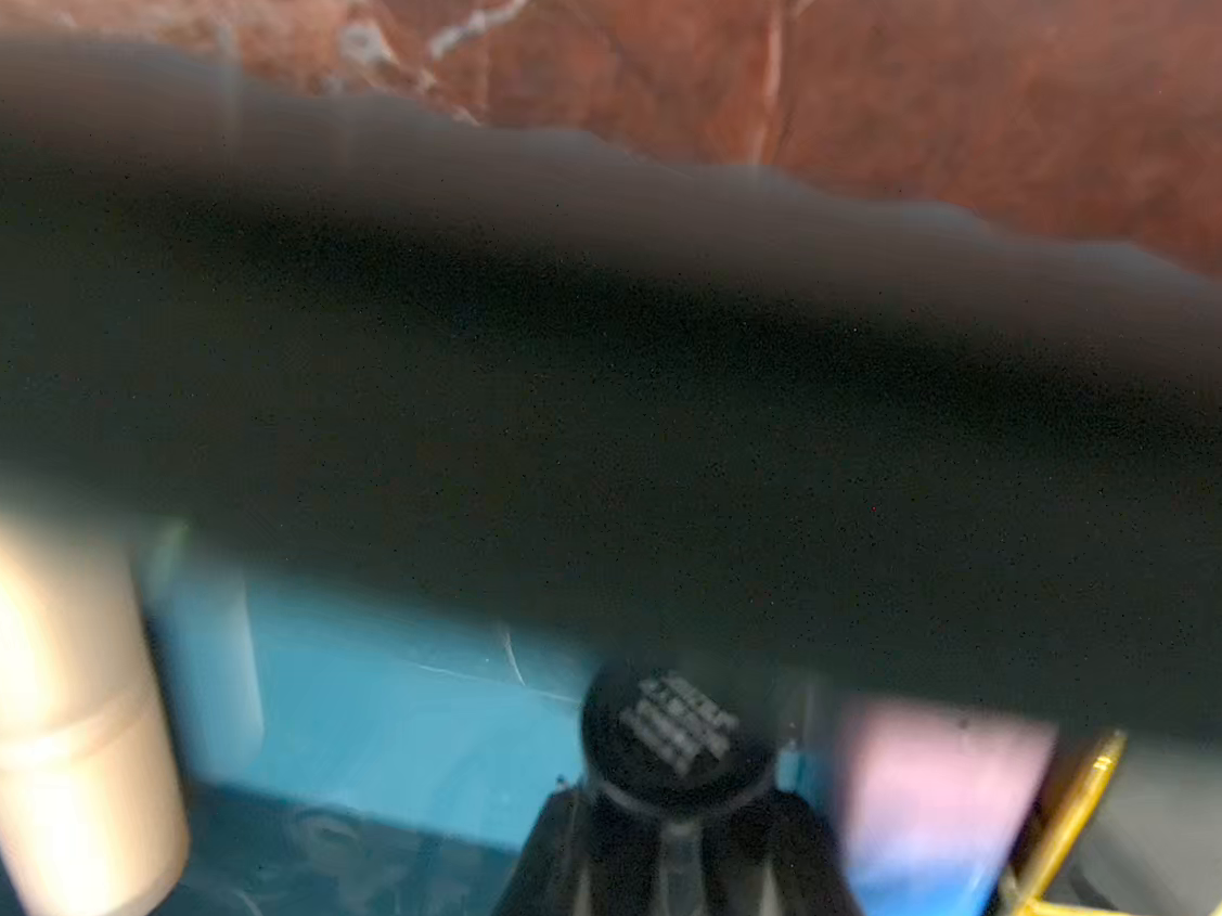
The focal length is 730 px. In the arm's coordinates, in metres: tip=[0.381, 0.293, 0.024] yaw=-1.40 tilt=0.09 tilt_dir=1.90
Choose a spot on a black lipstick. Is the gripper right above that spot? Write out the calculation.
Black lipstick: at (673, 727)
Where the gripper would land: (677, 817)
Offset right in the picture: about 0.000 m
Offset up in the picture: about 0.025 m
Picture right, in the arm's axes = (cos(yaw), sin(yaw)) = (cos(-1.40), sin(-1.40)) = (0.170, -0.985)
Picture up, in the arm's axes = (-sin(yaw), cos(yaw)) = (0.985, 0.170)
Move = offset right * picture right + offset up * picture up = 0.000 * (0.170, -0.985) + 0.025 * (0.985, 0.170) = (0.025, 0.004) m
New position = tip + move = (0.381, 0.293) + (0.025, 0.004) = (0.406, 0.297) m
Distance to move = sqrt(0.025^2 + 0.004^2) = 0.025 m
Lined up (within 0.02 m)? 0.025 >= 0.02, so no
